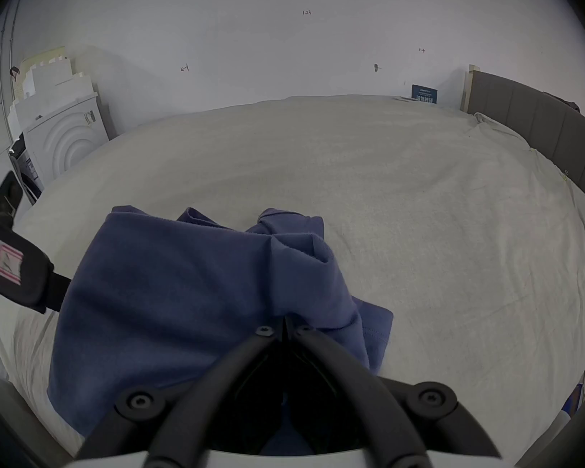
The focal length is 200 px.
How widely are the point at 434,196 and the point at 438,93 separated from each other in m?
1.160

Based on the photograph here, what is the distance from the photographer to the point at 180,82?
0.789 m

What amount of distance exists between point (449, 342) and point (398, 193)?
0.572 ft

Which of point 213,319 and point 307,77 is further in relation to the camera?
point 307,77

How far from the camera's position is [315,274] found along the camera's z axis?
4.39 inches

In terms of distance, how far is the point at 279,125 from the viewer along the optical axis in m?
0.424

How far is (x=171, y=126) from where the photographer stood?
0.614m

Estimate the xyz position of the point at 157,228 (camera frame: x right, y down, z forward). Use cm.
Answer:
(-9.3, -0.3, 12.1)

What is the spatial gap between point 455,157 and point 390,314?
0.368 meters

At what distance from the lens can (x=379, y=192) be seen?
0.225 m

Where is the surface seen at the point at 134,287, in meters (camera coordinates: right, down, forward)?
(-0.109, 0.038, 0.111)

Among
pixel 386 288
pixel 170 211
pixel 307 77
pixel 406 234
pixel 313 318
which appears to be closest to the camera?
pixel 313 318

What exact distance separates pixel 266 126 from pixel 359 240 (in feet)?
1.227

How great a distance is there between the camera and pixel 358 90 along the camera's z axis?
85.0 cm

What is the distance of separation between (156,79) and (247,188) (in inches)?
46.33

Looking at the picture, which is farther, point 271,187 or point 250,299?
point 271,187

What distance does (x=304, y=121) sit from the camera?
1.421 feet

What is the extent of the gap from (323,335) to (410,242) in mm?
136

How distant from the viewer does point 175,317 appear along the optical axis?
114 mm

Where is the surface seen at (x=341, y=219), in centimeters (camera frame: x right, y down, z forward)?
(4.7, -1.4, 19.5)

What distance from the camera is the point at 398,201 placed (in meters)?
0.212

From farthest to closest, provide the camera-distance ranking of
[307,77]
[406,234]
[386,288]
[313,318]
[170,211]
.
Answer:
[307,77] → [170,211] → [406,234] → [386,288] → [313,318]

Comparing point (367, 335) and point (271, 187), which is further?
point (271, 187)
